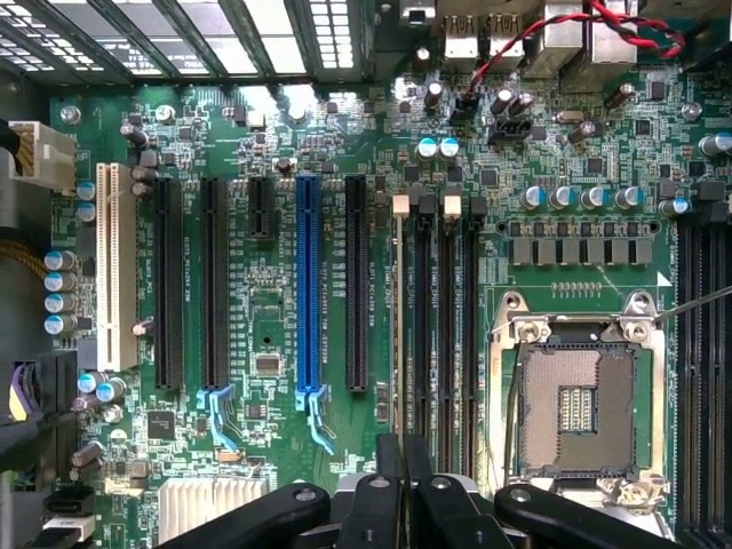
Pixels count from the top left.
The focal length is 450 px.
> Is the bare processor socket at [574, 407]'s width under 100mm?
yes
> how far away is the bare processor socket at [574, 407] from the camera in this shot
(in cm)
19.4cm
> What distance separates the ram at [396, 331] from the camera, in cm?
19.4cm
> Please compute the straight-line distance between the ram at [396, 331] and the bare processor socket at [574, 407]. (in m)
0.085m
